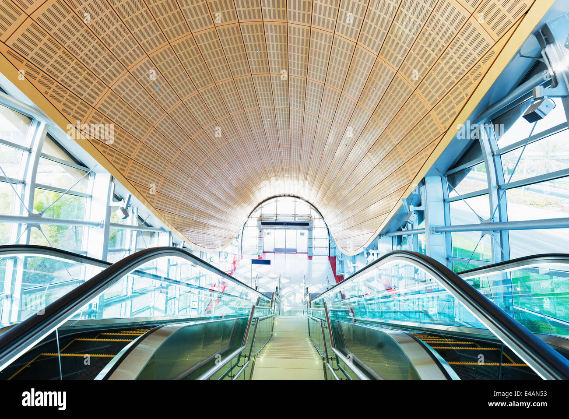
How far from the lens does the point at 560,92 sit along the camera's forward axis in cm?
464

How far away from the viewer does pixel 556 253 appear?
10.7 feet

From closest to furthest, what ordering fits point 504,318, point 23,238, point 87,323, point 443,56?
1. point 504,318
2. point 87,323
3. point 443,56
4. point 23,238

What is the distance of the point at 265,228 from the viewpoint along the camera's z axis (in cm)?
3319

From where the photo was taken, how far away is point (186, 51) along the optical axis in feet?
27.1

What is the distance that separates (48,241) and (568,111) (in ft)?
39.3

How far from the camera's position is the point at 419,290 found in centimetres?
370

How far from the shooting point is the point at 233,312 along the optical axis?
19.3 ft

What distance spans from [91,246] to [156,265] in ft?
24.4

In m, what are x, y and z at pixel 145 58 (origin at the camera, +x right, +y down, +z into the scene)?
(-3.76, -4.08, 7.75)

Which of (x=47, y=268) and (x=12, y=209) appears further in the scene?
(x=12, y=209)

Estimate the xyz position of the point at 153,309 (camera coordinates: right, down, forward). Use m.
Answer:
(-1.80, 1.37, 3.93)

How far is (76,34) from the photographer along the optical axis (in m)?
6.38

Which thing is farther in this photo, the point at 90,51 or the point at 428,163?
the point at 428,163

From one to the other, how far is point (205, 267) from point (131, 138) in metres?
7.24

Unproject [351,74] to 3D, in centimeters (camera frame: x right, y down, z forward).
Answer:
(202, -410, 866)

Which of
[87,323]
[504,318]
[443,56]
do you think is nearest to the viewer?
[504,318]

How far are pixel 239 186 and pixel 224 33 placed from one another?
1218cm

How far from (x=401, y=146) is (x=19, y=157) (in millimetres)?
11266

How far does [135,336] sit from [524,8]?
7.44 meters

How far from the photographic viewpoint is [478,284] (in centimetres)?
358

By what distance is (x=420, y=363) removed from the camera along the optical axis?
2.29 meters

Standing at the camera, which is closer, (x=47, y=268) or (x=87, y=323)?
(x=87, y=323)
